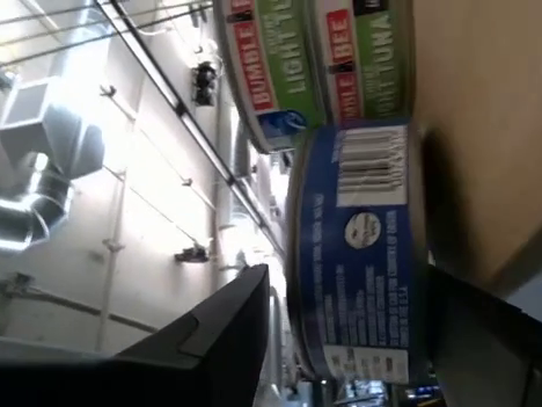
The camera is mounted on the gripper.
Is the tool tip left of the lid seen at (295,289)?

no

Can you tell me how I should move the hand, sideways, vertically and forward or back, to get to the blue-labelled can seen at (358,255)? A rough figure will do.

For the jaws to reach the blue-labelled can seen at (358,255), they need to travel 2mm right, 13mm up and 12mm back.

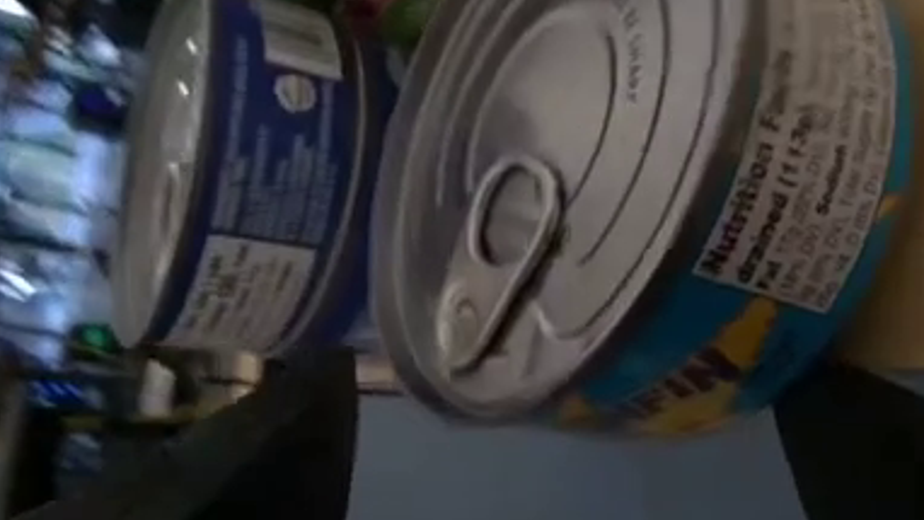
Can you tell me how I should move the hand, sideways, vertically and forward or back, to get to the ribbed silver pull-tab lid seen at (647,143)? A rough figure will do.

For the jaws to reach the ribbed silver pull-tab lid seen at (647,143), they need to travel 6mm right, 35mm up and 10mm back.

